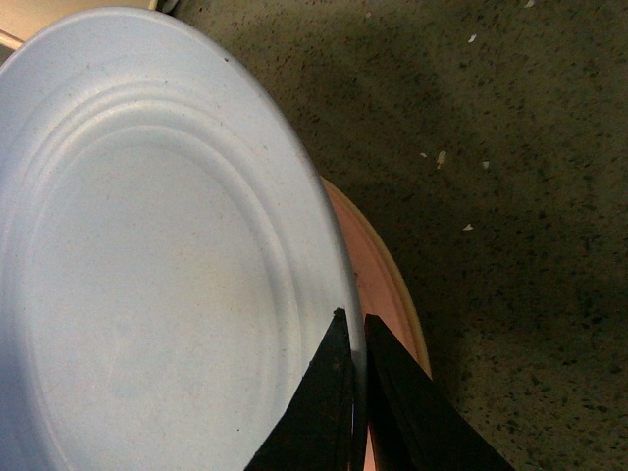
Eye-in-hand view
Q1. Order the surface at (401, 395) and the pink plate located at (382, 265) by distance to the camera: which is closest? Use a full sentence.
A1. Of the surface at (401, 395) and the pink plate located at (382, 265), the camera is closer to the surface at (401, 395).

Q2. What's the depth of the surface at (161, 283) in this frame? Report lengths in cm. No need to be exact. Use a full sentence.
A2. The distance from the camera to the surface at (161, 283) is 14 centimeters.

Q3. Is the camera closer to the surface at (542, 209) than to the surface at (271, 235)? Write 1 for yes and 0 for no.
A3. 0

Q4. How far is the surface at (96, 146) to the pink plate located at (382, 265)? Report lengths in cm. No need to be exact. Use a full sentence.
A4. In the real scene, the surface at (96, 146) and the pink plate located at (382, 265) are separated by 12 centimeters, point to point.

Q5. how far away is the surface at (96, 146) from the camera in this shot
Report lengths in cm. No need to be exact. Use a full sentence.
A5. Seen from the camera, the surface at (96, 146) lies at a depth of 16 centimeters.

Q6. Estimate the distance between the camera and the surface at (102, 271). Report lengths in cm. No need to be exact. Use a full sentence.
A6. Looking through the camera, the surface at (102, 271) is about 15 centimeters away.

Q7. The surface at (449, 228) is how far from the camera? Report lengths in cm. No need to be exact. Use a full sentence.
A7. The z-distance from the camera to the surface at (449, 228) is 16 centimeters.

